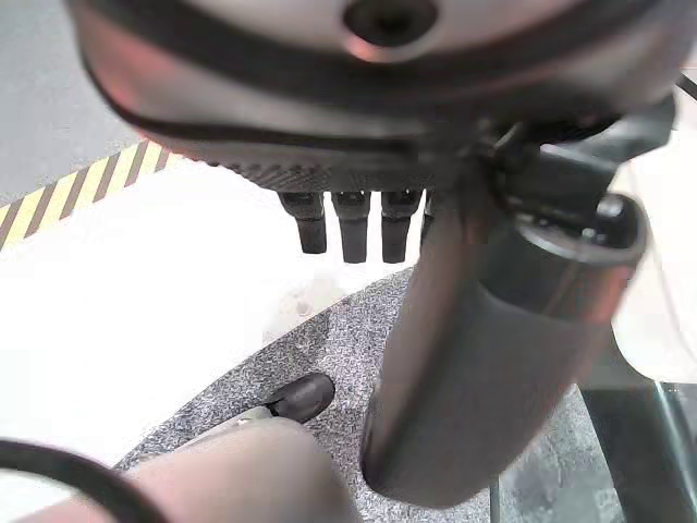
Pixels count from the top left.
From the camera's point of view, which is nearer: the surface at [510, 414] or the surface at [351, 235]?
the surface at [510, 414]

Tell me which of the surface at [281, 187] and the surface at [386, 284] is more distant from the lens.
the surface at [386, 284]

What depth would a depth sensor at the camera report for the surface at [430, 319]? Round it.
3 inches

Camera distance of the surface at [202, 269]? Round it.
24 inches

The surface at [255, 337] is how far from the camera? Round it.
24 inches

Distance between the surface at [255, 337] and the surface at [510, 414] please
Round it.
23 inches

